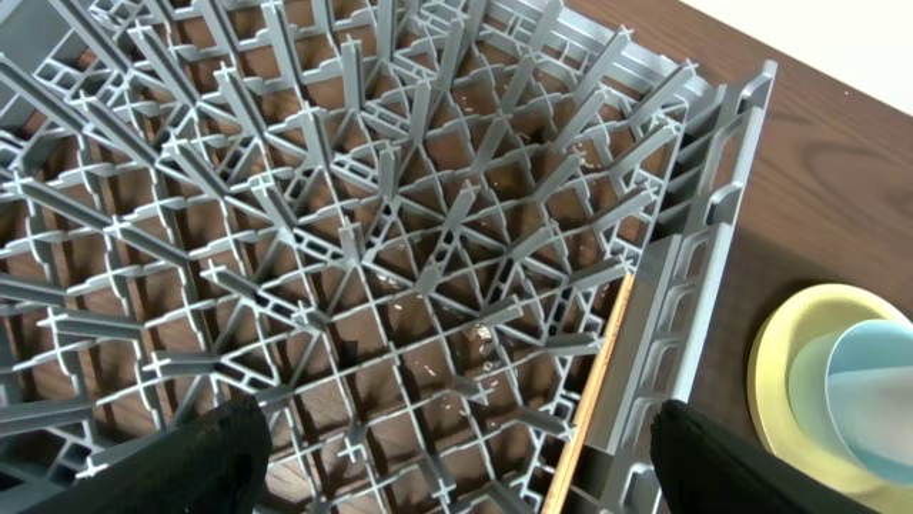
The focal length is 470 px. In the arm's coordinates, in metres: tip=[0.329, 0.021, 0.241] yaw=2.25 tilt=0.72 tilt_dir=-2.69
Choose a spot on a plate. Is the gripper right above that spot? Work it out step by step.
Plate: pixel (829, 306)
Spot straight below the gripper: (391, 387)
Gap right in the image ≈ 0.365 m
Gap up in the image ≈ 0.068 m
Image right, in the arm's axes = (cos(yaw), sin(yaw)) = (cos(2.25), sin(2.25)) = (-0.628, 0.778)
Image up, in the arm's axes = (-sin(yaw), cos(yaw)) = (-0.778, -0.628)
Move = gap right * image right + gap up * image up = 0.365 * (-0.628, 0.778) + 0.068 * (-0.778, -0.628) = (-0.282, 0.241) m
Target = tip + move = (0.329, 0.021) + (-0.282, 0.241) = (0.047, 0.262) m
Length of the move = sqrt((-0.282)^2 + 0.241^2) = 0.371 m
Lined up (within 0.02 m)? 0.371 >= 0.02, so no
